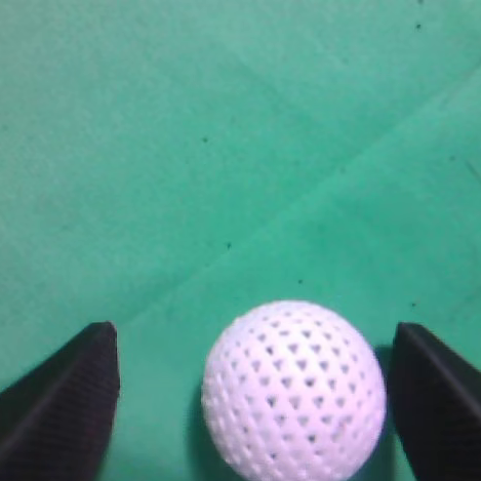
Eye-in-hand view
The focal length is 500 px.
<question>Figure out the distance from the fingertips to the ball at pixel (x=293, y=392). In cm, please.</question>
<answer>2.5</answer>
